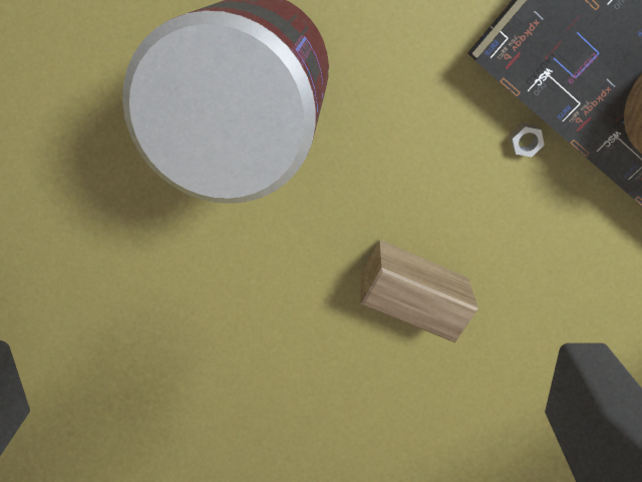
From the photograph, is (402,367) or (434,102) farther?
(402,367)

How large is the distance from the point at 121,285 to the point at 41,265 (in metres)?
0.05

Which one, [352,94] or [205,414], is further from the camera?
[205,414]

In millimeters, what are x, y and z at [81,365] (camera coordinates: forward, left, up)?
(418, 173, -89)

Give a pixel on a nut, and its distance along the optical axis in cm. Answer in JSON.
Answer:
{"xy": [530, 148], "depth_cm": 32.1}

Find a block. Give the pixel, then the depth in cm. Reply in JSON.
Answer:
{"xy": [417, 291], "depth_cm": 32.8}

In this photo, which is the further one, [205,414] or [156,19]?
[205,414]

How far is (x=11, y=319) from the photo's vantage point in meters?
0.40

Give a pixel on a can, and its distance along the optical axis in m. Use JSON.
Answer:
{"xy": [228, 97], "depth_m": 0.213}

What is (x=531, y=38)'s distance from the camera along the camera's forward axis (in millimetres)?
276

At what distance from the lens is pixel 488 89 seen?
312mm

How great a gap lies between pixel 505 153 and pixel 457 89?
4.7 centimetres

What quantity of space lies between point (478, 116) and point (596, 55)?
6.6 centimetres

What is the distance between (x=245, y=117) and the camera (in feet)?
0.71

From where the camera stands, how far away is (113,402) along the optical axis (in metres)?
0.43

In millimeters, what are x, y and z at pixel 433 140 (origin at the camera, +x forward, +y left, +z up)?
(327, -65, 58)

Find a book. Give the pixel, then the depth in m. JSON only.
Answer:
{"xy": [597, 78], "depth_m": 0.282}

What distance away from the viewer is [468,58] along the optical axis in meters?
0.30

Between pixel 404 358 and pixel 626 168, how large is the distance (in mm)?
188

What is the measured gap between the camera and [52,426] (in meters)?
0.45

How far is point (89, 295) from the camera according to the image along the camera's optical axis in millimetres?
390
